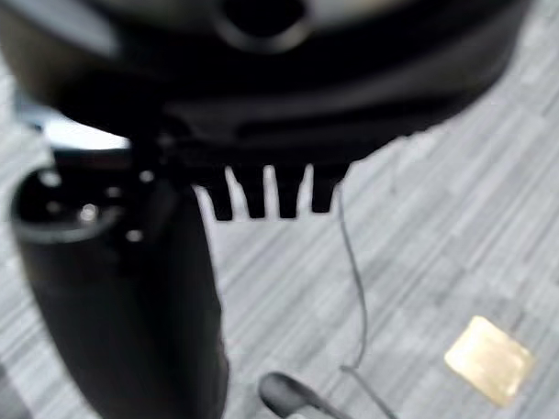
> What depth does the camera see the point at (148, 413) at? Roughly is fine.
about 86mm
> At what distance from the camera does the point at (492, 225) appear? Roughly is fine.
about 722mm
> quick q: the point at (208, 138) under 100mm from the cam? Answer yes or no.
yes
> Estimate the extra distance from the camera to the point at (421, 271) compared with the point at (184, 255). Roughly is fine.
about 600mm
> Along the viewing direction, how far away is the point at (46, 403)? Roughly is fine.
about 601mm
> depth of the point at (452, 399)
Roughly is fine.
about 584mm
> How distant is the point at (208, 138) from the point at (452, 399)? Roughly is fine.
about 781mm
